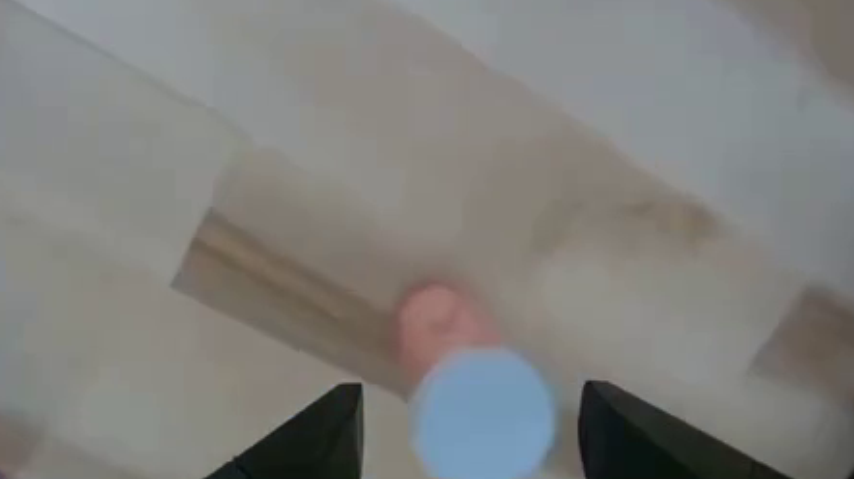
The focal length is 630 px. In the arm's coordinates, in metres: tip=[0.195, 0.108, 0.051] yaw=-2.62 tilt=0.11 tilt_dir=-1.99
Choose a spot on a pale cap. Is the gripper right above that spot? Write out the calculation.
Pale cap: pixel (480, 418)
Where the gripper would land: (470, 391)
Gap right in the picture ≈ 0.002 m
Gap up in the picture ≈ -0.005 m
Picture right, in the arm's axes = (cos(yaw), sin(yaw)) = (cos(-2.62), sin(-2.62)) = (-0.867, -0.498)
Picture up, in the arm's axes = (-sin(yaw), cos(yaw)) = (0.498, -0.867)
Move = gap right × picture right + gap up × picture up = 0.002 × (-0.867, -0.498) + (-0.005) × (0.498, -0.867) = (-0.004, 0.003) m
Target = tip + move = (0.195, 0.108) + (-0.004, 0.003) = (0.191, 0.111) m
Length of the move = √((-0.004)² + 0.003²) = 0.005 m
Lined up (within 0.02 m)? 0.005 < 0.02, so yes
